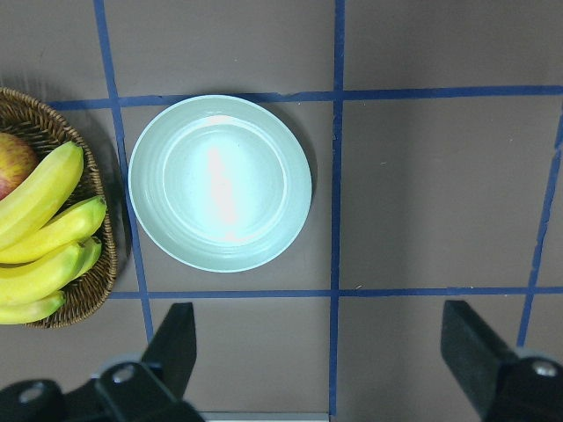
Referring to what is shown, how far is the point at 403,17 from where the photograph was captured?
1.329 ft

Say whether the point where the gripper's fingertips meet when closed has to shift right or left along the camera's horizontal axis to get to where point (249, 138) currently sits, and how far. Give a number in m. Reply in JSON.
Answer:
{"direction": "left", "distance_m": 0.053}

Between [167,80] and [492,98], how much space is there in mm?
339

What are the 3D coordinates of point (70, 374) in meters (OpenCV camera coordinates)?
(-0.298, 0.226, 0.561)

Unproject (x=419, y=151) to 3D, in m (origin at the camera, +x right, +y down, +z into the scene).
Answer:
(0.142, -0.063, 0.447)

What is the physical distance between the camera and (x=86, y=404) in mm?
97

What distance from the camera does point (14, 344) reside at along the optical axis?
1.791 feet

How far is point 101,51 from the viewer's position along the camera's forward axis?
0.423 metres

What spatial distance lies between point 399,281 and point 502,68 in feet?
0.853

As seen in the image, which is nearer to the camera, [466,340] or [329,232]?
[466,340]

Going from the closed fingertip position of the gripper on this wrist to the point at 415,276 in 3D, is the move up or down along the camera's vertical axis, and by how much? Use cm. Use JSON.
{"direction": "down", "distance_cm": 4.2}

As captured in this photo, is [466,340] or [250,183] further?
[250,183]

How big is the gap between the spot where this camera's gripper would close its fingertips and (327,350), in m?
0.406

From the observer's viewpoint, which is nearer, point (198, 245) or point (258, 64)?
point (258, 64)

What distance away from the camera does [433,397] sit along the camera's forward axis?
55.8 centimetres

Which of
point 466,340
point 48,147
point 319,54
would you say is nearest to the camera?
point 466,340

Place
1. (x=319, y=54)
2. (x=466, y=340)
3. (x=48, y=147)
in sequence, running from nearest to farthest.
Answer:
(x=466, y=340) → (x=319, y=54) → (x=48, y=147)

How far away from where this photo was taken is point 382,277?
499 millimetres

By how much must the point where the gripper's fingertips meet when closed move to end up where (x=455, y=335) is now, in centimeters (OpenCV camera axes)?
(4.2, 0.2, -2.6)

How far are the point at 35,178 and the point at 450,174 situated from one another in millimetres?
427

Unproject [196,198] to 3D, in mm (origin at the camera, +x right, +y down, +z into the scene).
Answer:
(-103, -13, 463)

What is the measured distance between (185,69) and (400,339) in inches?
16.29

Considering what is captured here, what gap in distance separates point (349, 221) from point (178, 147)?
20.9cm

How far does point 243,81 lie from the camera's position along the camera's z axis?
42.9cm

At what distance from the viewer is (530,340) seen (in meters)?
0.524

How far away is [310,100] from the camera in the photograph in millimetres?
433

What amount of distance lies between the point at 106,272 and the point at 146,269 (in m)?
0.049
